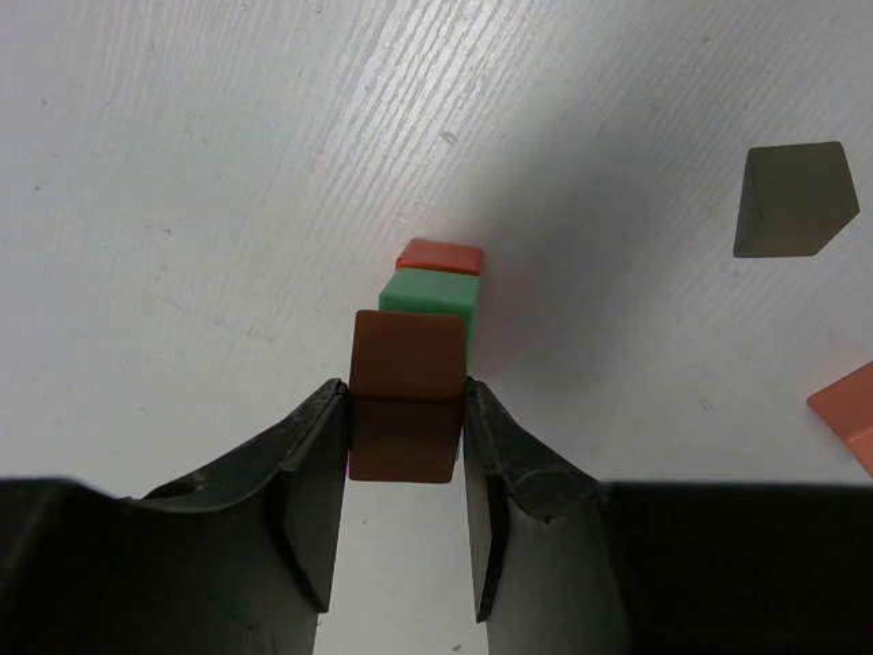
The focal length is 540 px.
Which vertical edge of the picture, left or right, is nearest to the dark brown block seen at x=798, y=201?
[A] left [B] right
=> B
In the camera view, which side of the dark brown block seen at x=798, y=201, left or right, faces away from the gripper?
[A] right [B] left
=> A
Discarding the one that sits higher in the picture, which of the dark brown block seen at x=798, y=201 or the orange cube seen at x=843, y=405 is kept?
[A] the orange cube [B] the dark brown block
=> A
